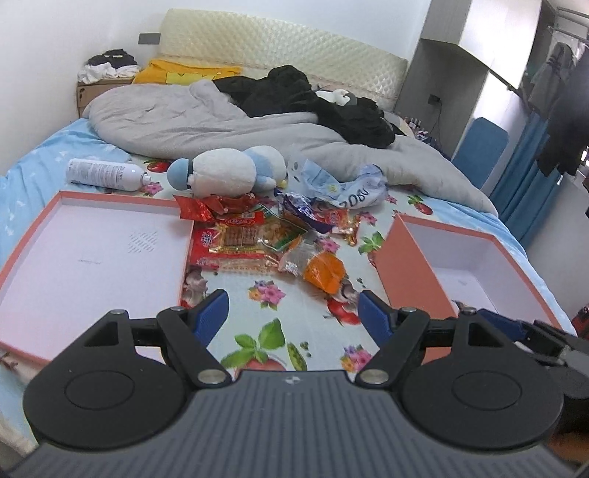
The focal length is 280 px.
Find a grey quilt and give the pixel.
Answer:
(220,121)

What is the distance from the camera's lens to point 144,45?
146.3 cm

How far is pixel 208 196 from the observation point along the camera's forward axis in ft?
1.683

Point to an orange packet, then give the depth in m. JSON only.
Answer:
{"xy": [324, 272], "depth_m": 0.441}

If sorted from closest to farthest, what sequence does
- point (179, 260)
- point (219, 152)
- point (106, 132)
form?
point (179, 260)
point (219, 152)
point (106, 132)

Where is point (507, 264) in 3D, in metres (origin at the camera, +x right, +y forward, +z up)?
(0.485, 0.488, -0.078)

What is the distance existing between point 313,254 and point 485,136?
6.051 feet

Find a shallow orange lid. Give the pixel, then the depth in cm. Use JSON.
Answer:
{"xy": [88, 257], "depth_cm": 35.9}

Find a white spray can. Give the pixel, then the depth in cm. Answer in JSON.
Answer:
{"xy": [103, 175], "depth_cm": 48.9}

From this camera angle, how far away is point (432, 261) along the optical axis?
1.861 feet

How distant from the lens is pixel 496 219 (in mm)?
918

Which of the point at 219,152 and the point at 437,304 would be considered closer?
the point at 437,304

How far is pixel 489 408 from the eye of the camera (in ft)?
0.130

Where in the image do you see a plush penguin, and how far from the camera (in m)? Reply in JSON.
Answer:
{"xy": [228, 172], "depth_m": 0.499}

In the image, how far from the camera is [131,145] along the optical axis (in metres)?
0.633

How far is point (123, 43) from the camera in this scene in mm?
1404

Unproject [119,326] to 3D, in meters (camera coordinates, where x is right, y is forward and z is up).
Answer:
(-0.060, 0.076, -0.033)

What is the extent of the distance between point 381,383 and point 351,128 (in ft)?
3.136

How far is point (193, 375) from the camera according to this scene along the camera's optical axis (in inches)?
2.31

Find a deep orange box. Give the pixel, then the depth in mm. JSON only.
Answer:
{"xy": [467, 265], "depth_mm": 587}

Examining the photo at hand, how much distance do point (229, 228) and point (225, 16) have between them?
1725mm

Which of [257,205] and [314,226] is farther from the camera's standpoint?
[257,205]

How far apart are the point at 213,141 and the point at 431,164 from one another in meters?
0.808
